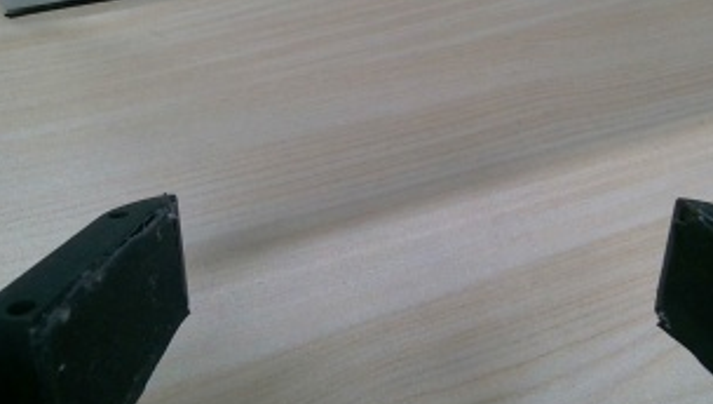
What's farther from the viewpoint: the spot at pixel (568, 290) or the spot at pixel (700, 106)?
Answer:
The spot at pixel (700, 106).
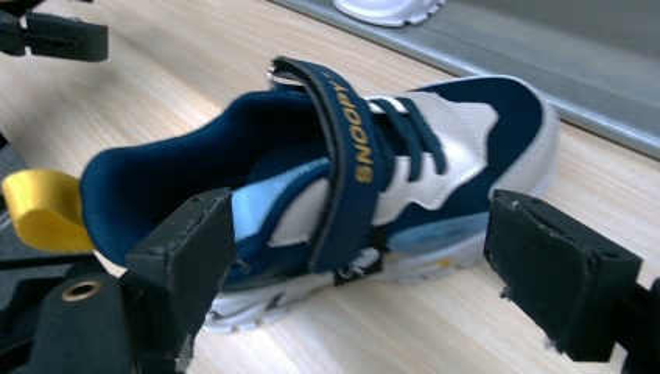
What's farther from the viewpoint: the spot at pixel (307, 295) or the spot at pixel (379, 141)?
Answer:
The spot at pixel (307, 295).
